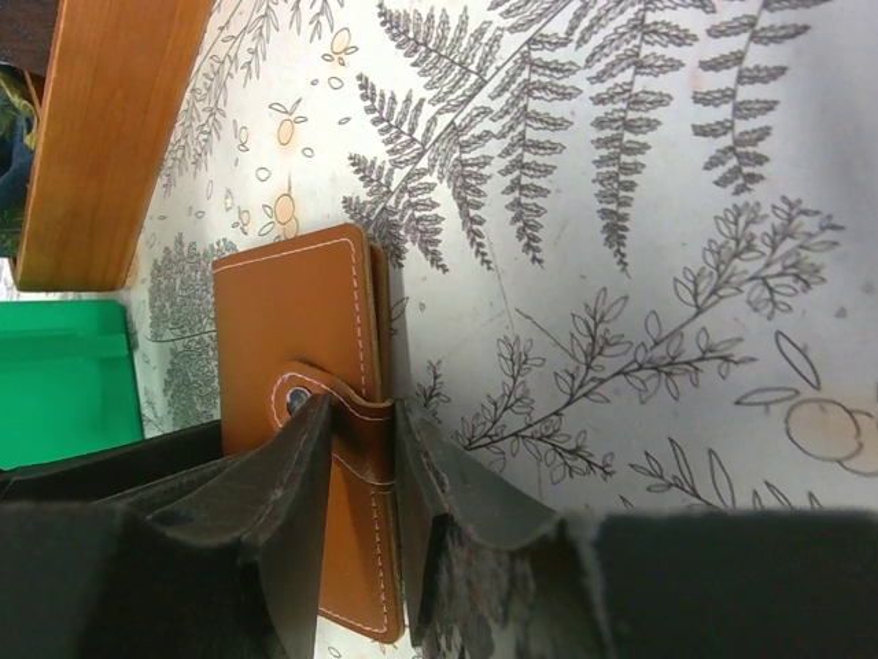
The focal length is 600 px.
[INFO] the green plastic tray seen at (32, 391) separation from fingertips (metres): 0.186
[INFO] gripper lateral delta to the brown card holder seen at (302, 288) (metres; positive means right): -0.016
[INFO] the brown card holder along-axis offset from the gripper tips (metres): 0.031
